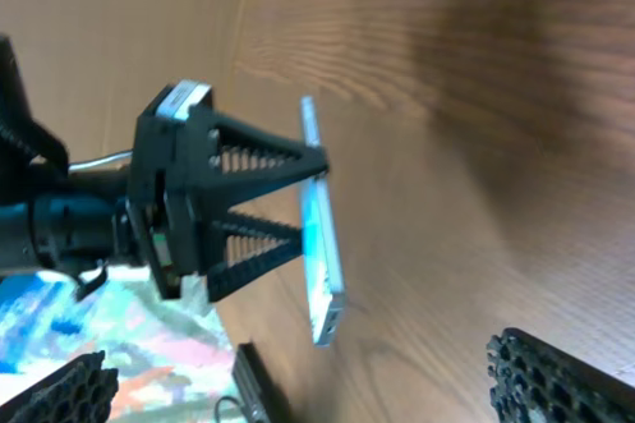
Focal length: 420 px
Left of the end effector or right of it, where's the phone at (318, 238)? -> Right, judging by the image.
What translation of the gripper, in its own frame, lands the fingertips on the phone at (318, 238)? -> Shift 1.6 centimeters right, 2.3 centimeters down and 11.6 centimeters forward.
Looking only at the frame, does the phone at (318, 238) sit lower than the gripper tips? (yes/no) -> No.
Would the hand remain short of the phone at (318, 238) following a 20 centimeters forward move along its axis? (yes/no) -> No.
